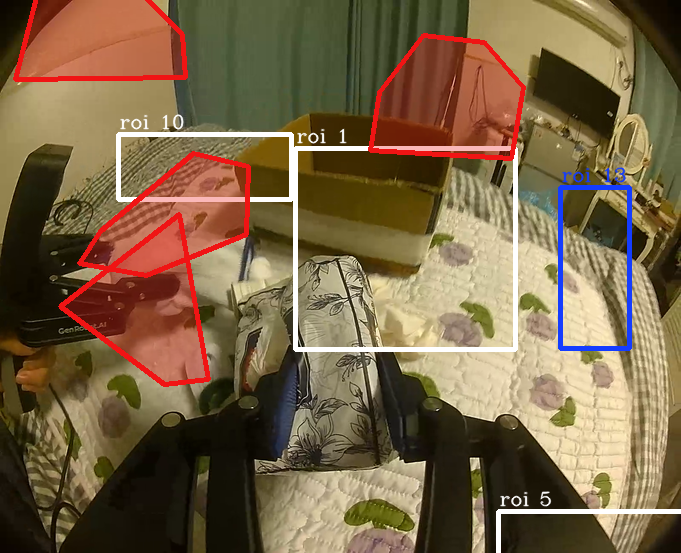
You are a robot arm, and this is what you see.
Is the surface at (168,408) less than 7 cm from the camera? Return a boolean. False
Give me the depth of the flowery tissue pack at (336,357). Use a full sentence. The scene depth at the flowery tissue pack at (336,357) is 10.4 cm.
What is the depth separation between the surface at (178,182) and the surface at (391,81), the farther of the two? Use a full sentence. The distance from the camera to the surface at (391,81) exceeds that to the surface at (178,182) by 120.0 cm.
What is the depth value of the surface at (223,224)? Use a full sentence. The surface at (223,224) has a depth from the camera of 34.9 cm.
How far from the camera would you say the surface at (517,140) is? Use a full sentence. The surface at (517,140) has a depth from the camera of 117.3 cm.
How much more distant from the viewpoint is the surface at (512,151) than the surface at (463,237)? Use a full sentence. Seen from the camera, the surface at (512,151) lies further off than the surface at (463,237) by about 89.1 cm.
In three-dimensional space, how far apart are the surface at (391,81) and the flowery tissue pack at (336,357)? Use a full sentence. Between the surface at (391,81) and the flowery tissue pack at (336,357), the distance is 231.8 cm.
